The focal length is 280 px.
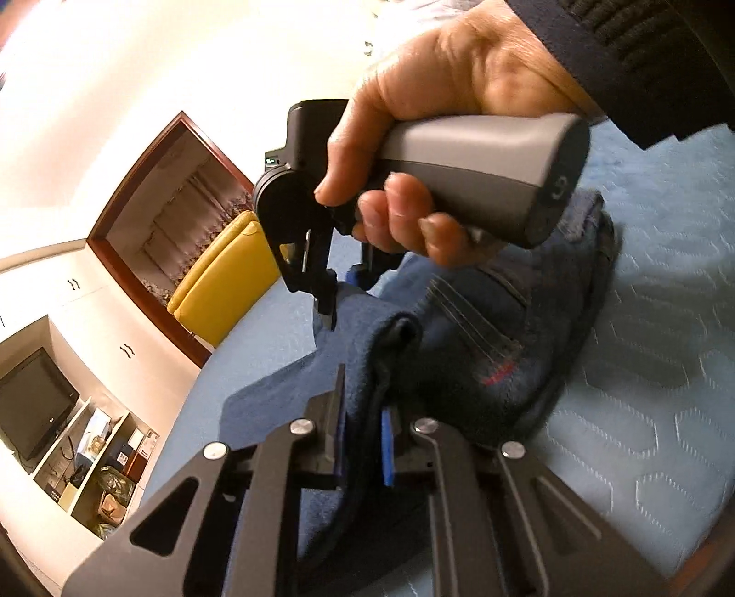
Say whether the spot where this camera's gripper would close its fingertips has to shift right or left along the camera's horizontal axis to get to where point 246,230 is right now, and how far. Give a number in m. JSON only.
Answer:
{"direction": "left", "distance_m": 0.708}

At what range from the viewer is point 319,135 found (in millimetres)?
144

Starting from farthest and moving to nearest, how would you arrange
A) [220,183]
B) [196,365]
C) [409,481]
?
[220,183]
[196,365]
[409,481]

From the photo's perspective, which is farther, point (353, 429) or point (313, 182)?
point (313, 182)

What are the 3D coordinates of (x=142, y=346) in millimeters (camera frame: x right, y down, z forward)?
(-1995, 389, 1910)

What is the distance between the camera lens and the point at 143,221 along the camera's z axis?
9.646 ft

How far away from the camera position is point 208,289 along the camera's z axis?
1546 mm

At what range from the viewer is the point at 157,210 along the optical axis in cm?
299.9

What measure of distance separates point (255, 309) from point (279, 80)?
1.798 meters

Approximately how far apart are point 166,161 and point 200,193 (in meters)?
0.717

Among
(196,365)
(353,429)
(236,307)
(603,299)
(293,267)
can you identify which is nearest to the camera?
(353,429)

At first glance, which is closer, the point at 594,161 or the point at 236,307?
the point at 594,161

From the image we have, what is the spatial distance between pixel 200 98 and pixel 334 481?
275.6 cm

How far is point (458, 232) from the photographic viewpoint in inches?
3.84

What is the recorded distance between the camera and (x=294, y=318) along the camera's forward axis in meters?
0.637

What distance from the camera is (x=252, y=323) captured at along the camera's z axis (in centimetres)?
109.7

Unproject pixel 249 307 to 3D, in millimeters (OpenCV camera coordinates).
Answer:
(-748, 31, 1693)

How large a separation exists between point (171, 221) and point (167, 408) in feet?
9.223

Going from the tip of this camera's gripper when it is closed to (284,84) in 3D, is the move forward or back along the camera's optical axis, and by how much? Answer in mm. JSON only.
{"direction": "forward", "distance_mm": 1543}

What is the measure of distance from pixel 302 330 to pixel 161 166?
12.716 feet

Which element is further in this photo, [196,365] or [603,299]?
[196,365]

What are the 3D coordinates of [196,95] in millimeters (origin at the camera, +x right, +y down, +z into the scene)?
(-1466, -1773, 1612)

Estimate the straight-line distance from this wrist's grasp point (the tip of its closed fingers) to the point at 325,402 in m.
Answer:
0.039

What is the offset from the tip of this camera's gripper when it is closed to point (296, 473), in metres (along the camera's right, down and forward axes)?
(-0.019, 0.011, -0.065)

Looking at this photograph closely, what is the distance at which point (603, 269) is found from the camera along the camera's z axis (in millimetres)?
140

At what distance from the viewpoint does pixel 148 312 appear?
214.7 cm

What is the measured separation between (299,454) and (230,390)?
2.015 ft
